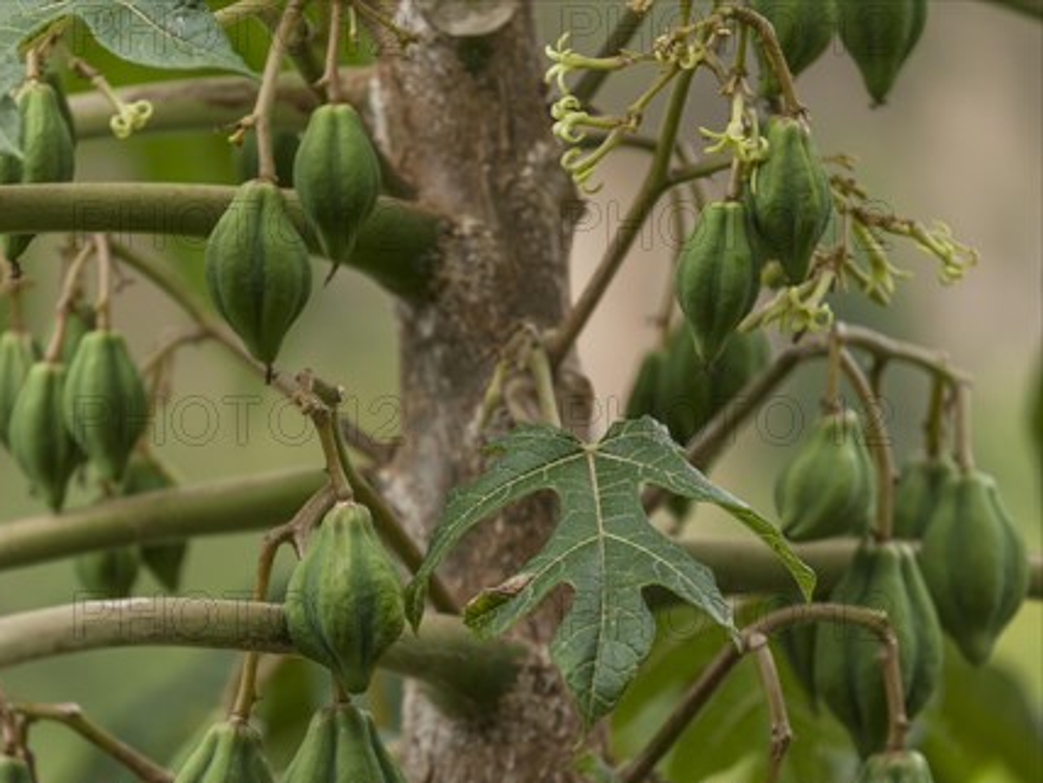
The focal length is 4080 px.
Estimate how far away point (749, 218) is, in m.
1.498
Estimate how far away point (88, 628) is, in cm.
154.8
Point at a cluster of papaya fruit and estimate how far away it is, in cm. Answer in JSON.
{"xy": [330, 767], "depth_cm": 149.9}
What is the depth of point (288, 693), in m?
2.153
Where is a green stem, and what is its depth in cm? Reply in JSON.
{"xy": [69, 635], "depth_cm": 157.1}
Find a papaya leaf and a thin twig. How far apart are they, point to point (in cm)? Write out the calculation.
Papaya leaf: pixel (593, 550), depth ≈ 148.0 cm
Thin twig: pixel (96, 737), depth ≈ 160.5 cm
Gap in the image plane ≈ 20.2 cm
Depth gap = 160.5 - 148.0 = 12.5 cm
Total distance = √(gap in the image plane² + depth gap²) = √(20.2² + 12.5²) = 23.8 cm
